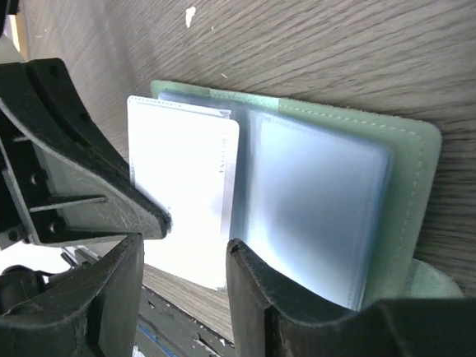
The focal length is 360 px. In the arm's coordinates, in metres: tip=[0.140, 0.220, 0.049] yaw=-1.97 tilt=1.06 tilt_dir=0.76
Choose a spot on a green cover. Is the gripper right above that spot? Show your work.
Green cover: pixel (397, 279)
Going straight down, the gripper lands at: (237, 225)
Offset right in the picture ≈ 0.068 m
Offset up in the picture ≈ 0.017 m, ignoring height (the point only appears below the landing spot because of the viewpoint)
Picture right, in the arm's axes = (cos(yaw), sin(yaw)) = (cos(-1.97), sin(-1.97)) = (-0.389, -0.921)
Picture up, in the arm's axes = (-sin(yaw), cos(yaw)) = (0.921, -0.389)
Move = offset right · picture right + offset up · picture up = 0.068 · (-0.389, -0.921) + 0.017 · (0.921, -0.389) = (-0.011, -0.069) m
Goal = tip + move = (0.140, 0.220) + (-0.011, -0.069) = (0.129, 0.151) m
Distance to move = √((-0.011)² + (-0.069)²) = 0.070 m
Lined up (within 0.02 m)? 0.070 ≥ 0.02, so no
